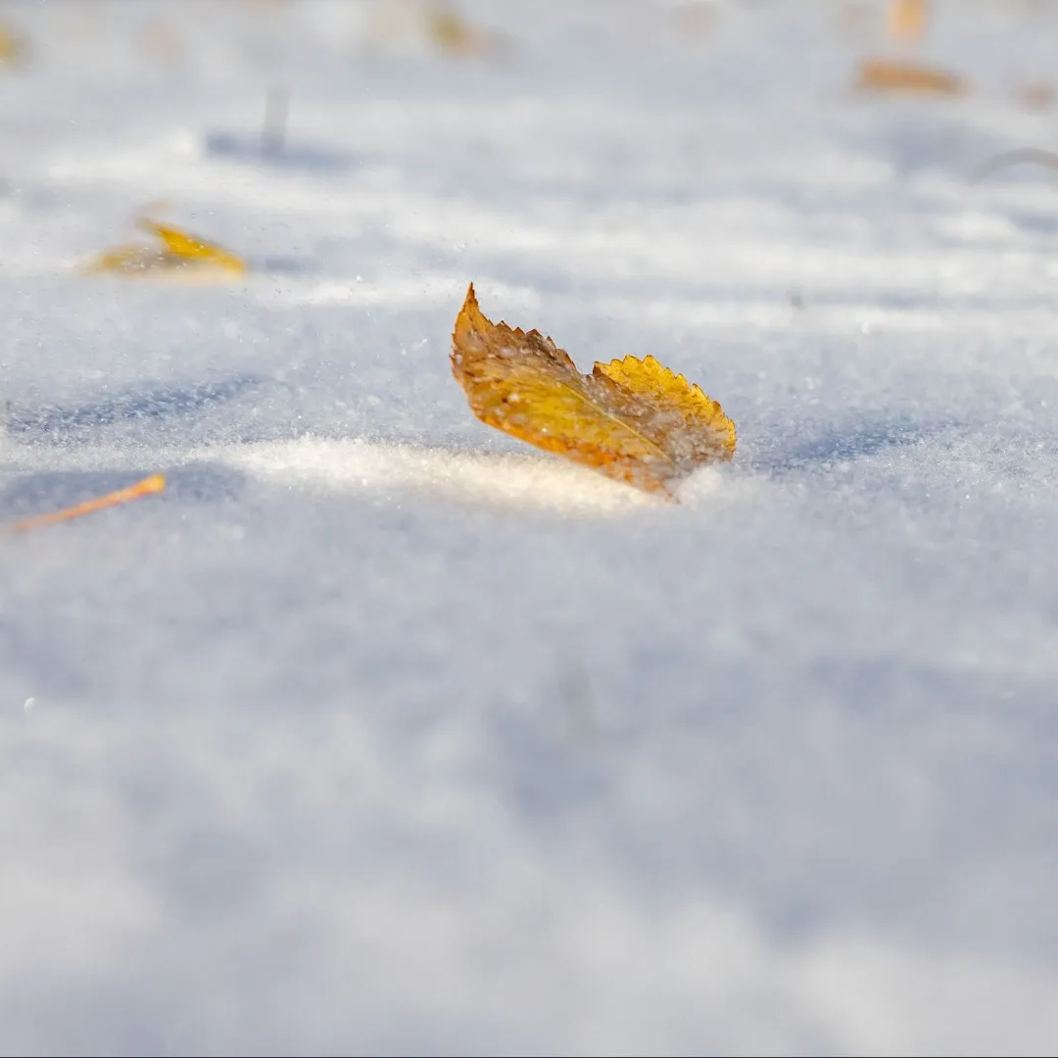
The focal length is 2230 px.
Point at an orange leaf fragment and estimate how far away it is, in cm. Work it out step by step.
Location: (592, 406)
Edge pixels: (452, 353), (731, 457)
Span in the image = sqrt((731 - 452)^2 + (457 - 353)^2) = 298 px
True span: about 4.8 cm
Distance from the camera = focal length * true span / span in the image = 2230 * 4.8 / 298 = 35.9 cm
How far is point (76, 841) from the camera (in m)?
0.275
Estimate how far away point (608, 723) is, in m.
0.291
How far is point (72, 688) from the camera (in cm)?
29.8
